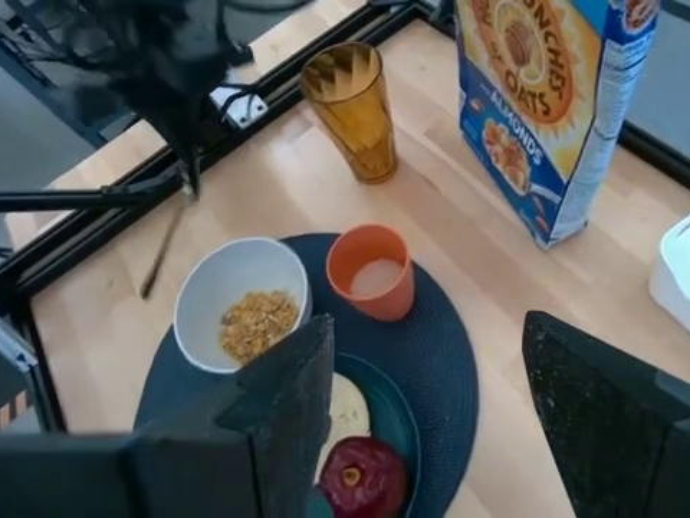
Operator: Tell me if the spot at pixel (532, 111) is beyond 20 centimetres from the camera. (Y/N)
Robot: Y
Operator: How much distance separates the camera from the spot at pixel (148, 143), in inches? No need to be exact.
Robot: I'd estimate 31 inches.
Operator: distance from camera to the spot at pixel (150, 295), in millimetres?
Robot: Its depth is about 634 millimetres.
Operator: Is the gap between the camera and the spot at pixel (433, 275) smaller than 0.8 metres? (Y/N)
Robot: Y
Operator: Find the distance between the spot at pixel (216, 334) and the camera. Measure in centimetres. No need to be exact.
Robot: Roughly 55 centimetres from the viewpoint.
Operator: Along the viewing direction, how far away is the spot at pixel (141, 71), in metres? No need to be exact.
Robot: Close to 0.40 metres.
